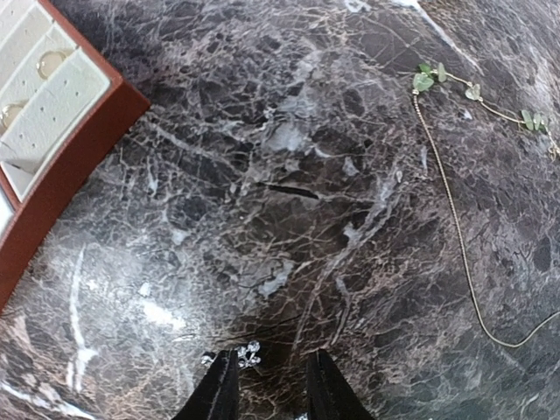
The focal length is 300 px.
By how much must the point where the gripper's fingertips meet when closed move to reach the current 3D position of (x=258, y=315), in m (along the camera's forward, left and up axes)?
(0.009, 0.005, 0.015)

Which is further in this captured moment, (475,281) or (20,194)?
(475,281)

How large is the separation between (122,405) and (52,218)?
86 mm

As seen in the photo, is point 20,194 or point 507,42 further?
point 507,42

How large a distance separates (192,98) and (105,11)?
0.231 ft

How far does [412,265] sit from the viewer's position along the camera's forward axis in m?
0.103

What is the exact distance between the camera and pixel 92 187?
0.337ft

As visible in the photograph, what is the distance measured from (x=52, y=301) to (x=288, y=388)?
105 mm

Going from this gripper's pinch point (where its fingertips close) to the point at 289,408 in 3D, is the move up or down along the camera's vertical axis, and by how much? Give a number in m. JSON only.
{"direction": "down", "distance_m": 0.027}

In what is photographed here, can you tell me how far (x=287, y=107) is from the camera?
0.103 meters

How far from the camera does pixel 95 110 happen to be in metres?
0.079

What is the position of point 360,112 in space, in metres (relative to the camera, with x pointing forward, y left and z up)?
(0.103, -0.032, 0.036)

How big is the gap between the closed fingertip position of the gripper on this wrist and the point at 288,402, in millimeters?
26

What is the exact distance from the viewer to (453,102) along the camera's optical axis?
103 millimetres

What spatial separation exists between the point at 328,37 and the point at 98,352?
15.9 centimetres

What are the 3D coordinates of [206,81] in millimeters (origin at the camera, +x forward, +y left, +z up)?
(103, 25, 48)

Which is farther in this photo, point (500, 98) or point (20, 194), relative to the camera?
point (500, 98)

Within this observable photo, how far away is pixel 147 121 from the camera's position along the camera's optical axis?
103 mm

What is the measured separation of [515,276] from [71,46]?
0.206 meters

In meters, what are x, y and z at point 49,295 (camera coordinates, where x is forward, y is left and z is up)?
(0.102, 0.097, -0.037)

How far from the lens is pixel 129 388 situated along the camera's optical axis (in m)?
0.102

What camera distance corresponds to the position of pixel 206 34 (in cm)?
10.4

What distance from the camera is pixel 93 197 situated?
0.103 m

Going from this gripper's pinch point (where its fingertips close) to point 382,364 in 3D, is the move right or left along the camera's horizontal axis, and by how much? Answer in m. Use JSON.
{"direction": "right", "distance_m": 0.043}

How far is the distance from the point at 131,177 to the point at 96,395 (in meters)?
0.099
